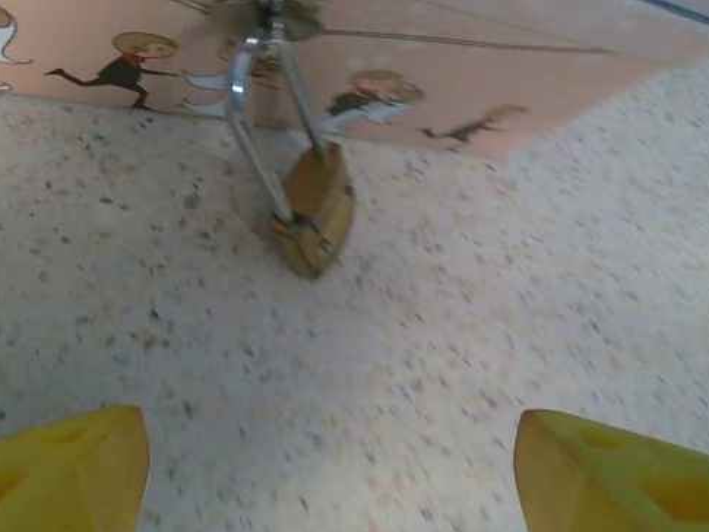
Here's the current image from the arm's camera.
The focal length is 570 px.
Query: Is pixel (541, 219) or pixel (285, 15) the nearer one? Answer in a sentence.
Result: Comparing how far pixel (541, 219) and pixel (285, 15) are from the camera, the nearer is pixel (285, 15).
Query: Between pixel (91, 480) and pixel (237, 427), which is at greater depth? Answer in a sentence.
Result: Looking at pixel (91, 480) and pixel (237, 427), the one further back is pixel (237, 427).
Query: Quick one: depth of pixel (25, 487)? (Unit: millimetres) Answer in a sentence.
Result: The photo places pixel (25, 487) at a depth of 66 mm.
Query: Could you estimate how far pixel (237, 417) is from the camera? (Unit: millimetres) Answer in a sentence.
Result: In camera coordinates, pixel (237, 417) has a depth of 147 mm.
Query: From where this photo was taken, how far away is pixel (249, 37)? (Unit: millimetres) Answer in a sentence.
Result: Pixel (249, 37) appears at a camera distance of 112 mm.
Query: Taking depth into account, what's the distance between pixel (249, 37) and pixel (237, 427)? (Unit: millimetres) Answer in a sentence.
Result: Pixel (249, 37) and pixel (237, 427) are 95 mm apart.
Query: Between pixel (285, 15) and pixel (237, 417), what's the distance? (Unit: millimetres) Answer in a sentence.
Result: As the crow flies, pixel (285, 15) to pixel (237, 417) is 98 mm.
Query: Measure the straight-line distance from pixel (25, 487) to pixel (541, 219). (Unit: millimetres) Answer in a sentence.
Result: The Euclidean distance from pixel (25, 487) to pixel (541, 219) measures 192 mm.
